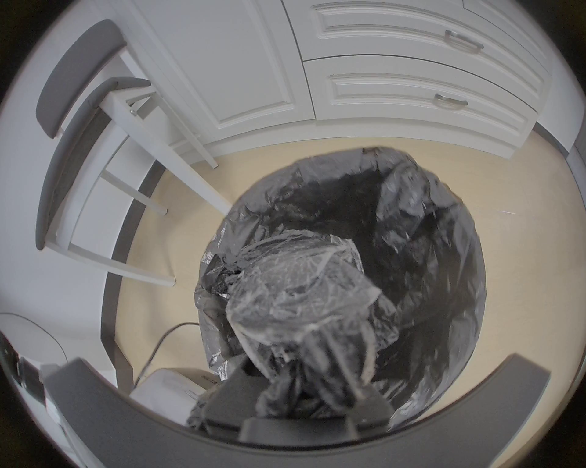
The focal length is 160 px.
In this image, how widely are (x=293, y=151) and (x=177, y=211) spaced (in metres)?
0.545

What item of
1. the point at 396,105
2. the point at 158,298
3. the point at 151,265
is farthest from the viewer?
the point at 151,265

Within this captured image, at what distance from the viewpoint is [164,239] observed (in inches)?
21.60

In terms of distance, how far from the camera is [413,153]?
1.250 ft

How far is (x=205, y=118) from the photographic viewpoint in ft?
1.447

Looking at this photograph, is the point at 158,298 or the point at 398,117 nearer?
the point at 398,117

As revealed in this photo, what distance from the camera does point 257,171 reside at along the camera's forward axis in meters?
0.525

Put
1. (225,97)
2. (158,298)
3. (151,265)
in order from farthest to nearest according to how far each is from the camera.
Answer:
(151,265) → (158,298) → (225,97)

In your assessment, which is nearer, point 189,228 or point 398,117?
point 398,117

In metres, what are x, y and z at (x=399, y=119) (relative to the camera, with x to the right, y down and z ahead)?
(0.317, -0.344, 0.352)

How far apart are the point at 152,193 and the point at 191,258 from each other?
69.8 centimetres

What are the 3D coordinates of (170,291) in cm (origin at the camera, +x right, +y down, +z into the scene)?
(-42.7, 19.8, 44.8)

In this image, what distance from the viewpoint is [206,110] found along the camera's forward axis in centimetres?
40.9

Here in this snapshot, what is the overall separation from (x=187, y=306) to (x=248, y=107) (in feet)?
2.139

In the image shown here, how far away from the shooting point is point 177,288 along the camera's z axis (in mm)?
442

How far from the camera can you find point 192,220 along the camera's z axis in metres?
0.529

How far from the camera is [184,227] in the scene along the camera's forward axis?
53.1 cm

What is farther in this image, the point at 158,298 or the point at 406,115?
the point at 158,298

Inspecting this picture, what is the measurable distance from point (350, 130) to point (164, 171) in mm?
1085

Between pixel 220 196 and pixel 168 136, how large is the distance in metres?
0.544

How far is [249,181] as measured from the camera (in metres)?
0.519

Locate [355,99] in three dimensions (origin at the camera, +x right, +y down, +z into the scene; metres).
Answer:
(0.171, -0.371, 0.334)

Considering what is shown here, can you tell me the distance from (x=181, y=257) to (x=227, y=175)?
35.0 centimetres
